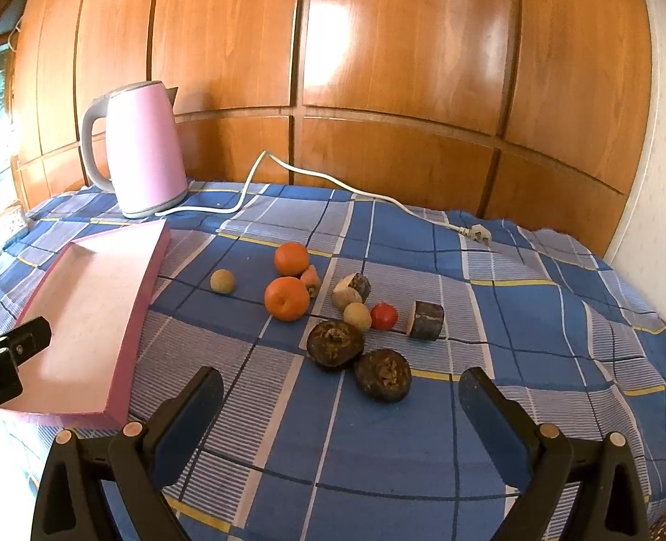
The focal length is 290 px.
(1) Give the depth of the plaid cloth at (x=509, y=294) relative to the camera. Roughly is fine.
Solution: 31 cm
(2) Estimate, in the real 3D scene, the distance from the plaid cloth at (x=509, y=294) to the pink kettle at (x=144, y=149). Roughly is fine.
Solution: 58 cm
(3) What's the distance to point (x=586, y=255) from the camera position? Roughly is fine.
Solution: 41 cm
(4) Guess how far the pink kettle at (x=144, y=149) is from the lens. Roughly is fine.
Solution: 37 cm
(5) How far into the scene is point (x=586, y=319), counting from the camera? Roughly is fine.
Solution: 25 cm
(6) Answer this for the image: point (x=391, y=497) closer to the camera than point (x=361, y=180)? Return a boolean.
Solution: True
(7) Point (x=482, y=167): less than 90 cm from camera? Return a boolean.
Solution: True
(8) Find the distance between point (x=186, y=95) and the camera. Roughly is fine.
Solution: 48 cm
